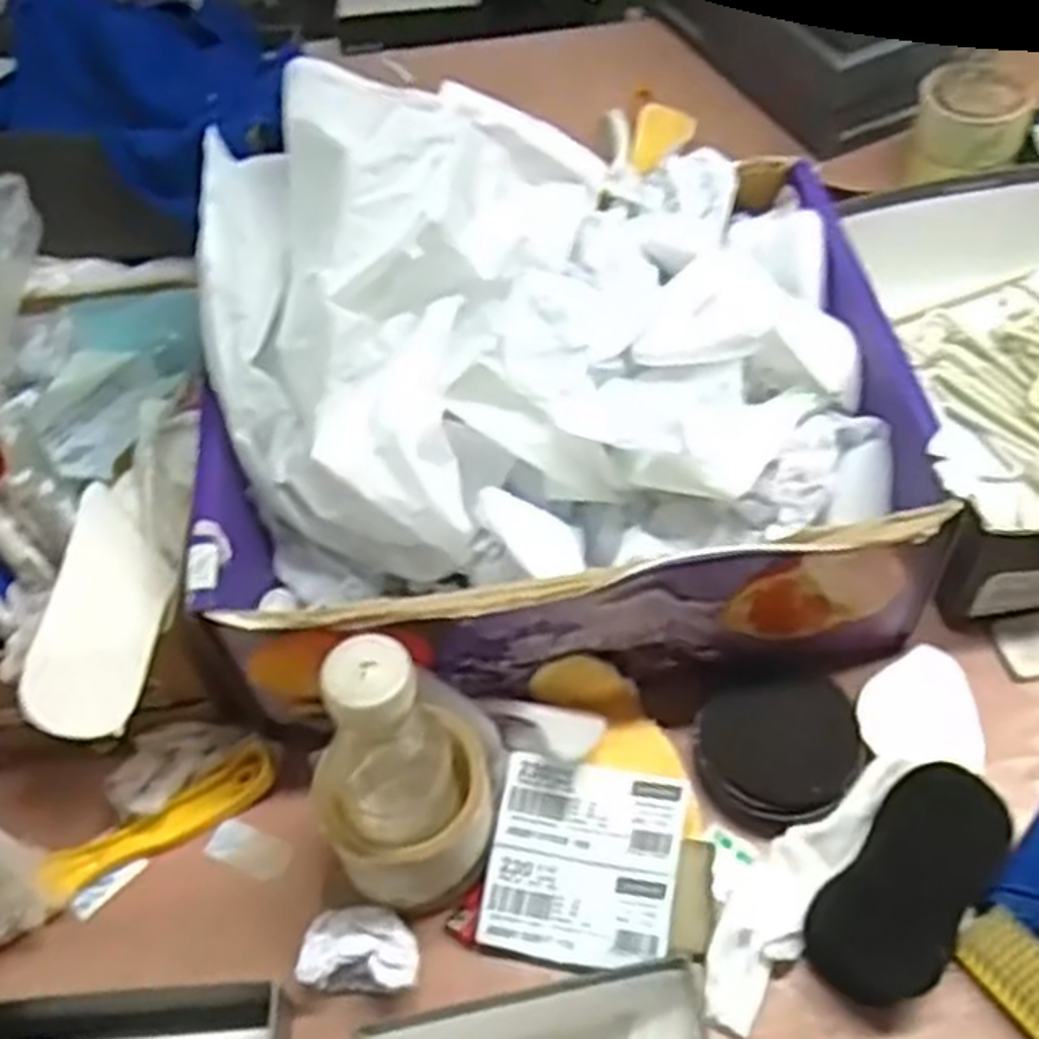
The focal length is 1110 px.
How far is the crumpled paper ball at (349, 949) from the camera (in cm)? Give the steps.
Endpoints: (298, 952), (419, 952)
Real span ~ 6.4 cm
Apparent span = 419 - 298 = 121 px
Distance = focal length * real span / apparent span = 1110 * 6.4 / 121 = 58.7 cm
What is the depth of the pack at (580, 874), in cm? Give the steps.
Endpoints: (600, 767), (562, 967)
Real span ~ 10.9 cm
Apparent span = sqrt((600 - 562)**2 + (967 - 767)**2) = 204 px
Distance = focal length * real span / apparent span = 1110 * 10.9 / 204 = 59.3 cm
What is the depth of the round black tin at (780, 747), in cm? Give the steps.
Endpoints: (692, 757), (869, 757)
Real span ~ 10.0 cm
Apparent span = 869 - 692 = 177 px
Distance = focal length * real span / apparent span = 1110 * 10.0 / 177 = 62.7 cm
